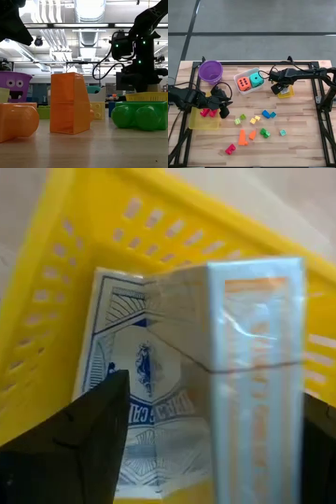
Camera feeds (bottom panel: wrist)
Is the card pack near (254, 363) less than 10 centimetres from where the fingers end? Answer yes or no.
Yes.

